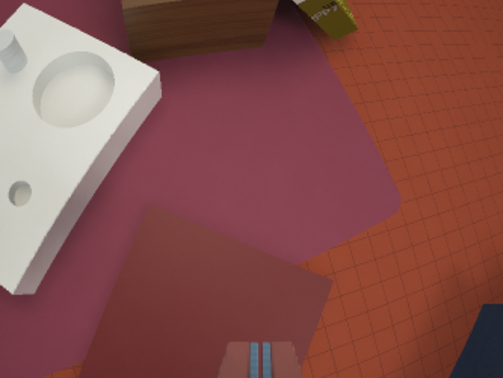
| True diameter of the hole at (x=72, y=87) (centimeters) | 4.3 |
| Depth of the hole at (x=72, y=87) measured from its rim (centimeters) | 1.3 |
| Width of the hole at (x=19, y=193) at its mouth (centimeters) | 1.2 |
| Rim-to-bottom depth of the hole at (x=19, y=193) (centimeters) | 0.7 |
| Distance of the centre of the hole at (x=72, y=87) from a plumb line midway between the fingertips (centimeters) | 13.6 |
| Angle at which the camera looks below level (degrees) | 73 |
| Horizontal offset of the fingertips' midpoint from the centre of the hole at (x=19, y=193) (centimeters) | 11.3 |
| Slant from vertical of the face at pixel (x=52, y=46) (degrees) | 90 |
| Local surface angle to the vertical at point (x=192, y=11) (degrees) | 0 |
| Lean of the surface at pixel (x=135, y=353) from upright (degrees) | 90 |
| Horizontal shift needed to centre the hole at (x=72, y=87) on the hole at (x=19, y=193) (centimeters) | 5.6 |
